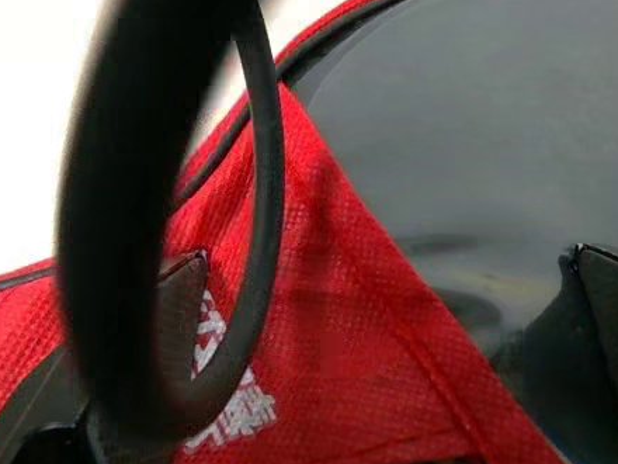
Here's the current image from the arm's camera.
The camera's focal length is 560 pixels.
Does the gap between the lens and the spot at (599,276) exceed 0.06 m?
Yes.
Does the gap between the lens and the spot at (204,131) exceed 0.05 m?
Yes.
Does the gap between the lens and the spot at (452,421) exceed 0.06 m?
Yes.
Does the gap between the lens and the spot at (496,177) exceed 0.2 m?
No.
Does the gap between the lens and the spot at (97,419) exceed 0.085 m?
No.
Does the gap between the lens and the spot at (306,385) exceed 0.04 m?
Yes.
